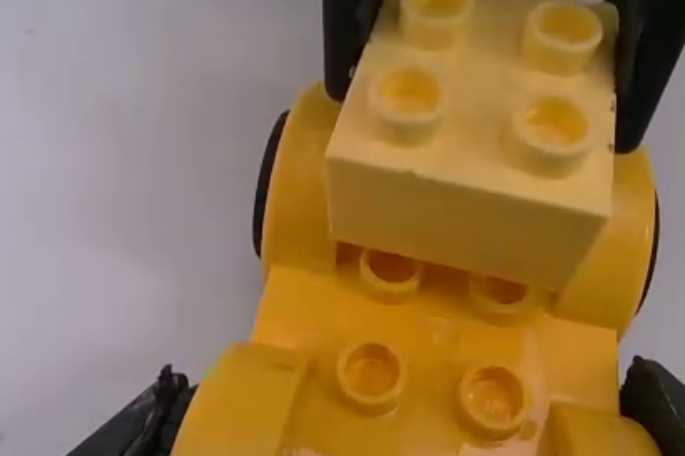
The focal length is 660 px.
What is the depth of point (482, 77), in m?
0.084
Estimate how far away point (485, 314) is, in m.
0.095
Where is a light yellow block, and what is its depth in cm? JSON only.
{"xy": [478, 117], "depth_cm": 8.0}
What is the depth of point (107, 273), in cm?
11.5
